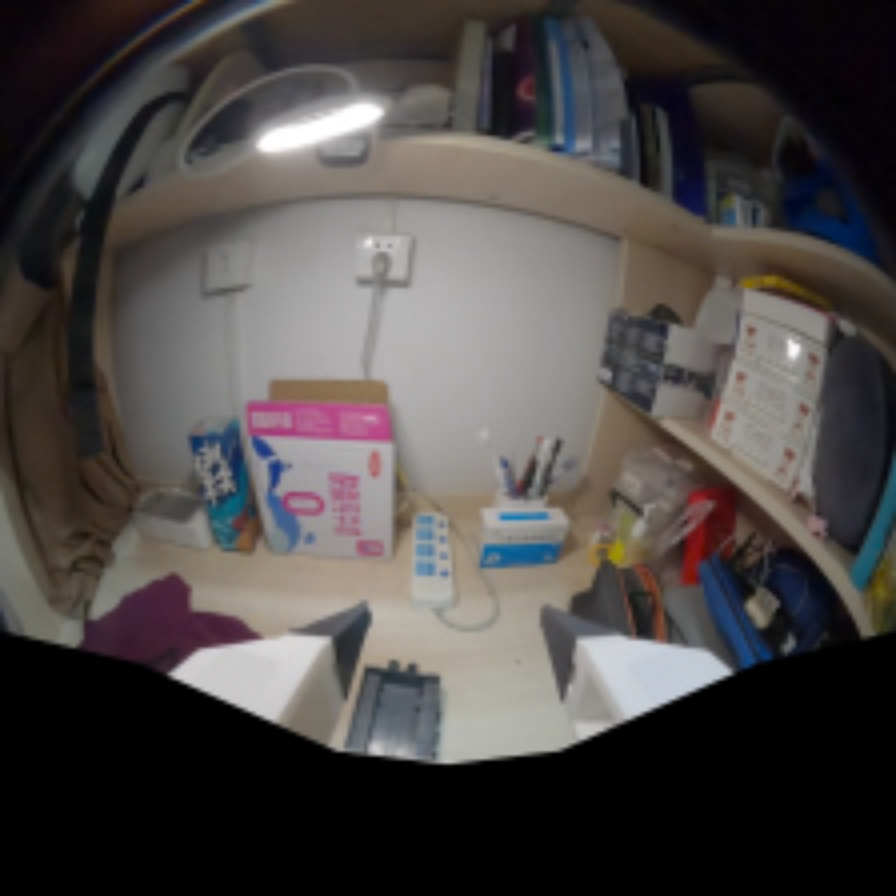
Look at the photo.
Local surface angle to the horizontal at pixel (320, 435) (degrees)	89°
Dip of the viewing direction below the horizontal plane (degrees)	26°
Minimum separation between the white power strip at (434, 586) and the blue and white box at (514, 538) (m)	0.049 m
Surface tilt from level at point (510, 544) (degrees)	89°
